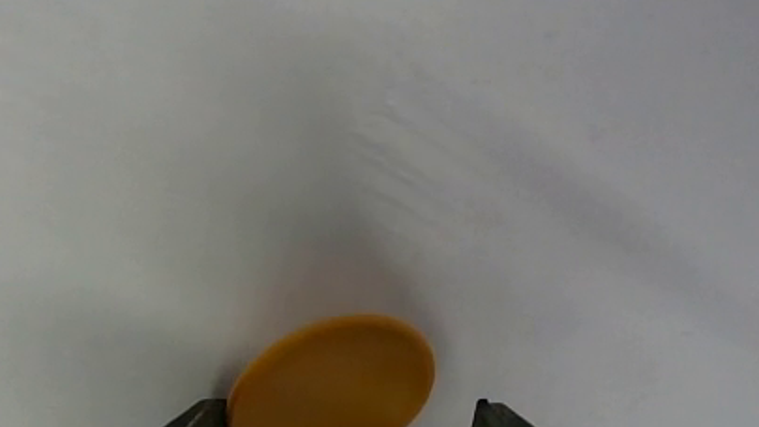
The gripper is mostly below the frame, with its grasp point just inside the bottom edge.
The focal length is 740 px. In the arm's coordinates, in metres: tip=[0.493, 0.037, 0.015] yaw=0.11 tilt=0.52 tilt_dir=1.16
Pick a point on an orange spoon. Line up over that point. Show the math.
Orange spoon: pixel (336, 390)
Spot straight below the gripper: (344, 409)
Gap right in the picture ≈ -0.002 m
Gap up in the picture ≈ 0.004 m
Picture right, in the arm's axes = (cos(yaw), sin(yaw)) = (cos(0.11), sin(0.11)) = (0.994, 0.110)
Picture up, in the arm's axes = (-sin(yaw), cos(yaw)) = (-0.110, 0.994)
Move = gap right * picture right + gap up * picture up = -0.002 * (0.994, 0.110) + 0.004 * (-0.110, 0.994) = (-0.002, 0.004) m
New position = tip + move = (0.493, 0.037) + (-0.002, 0.004) = (0.491, 0.041) m
Distance to move = sqrt((-0.002)^2 + 0.004^2) = 0.004 m
Lined up to begin with (within 0.02 m)? 0.004 < 0.02, so yes
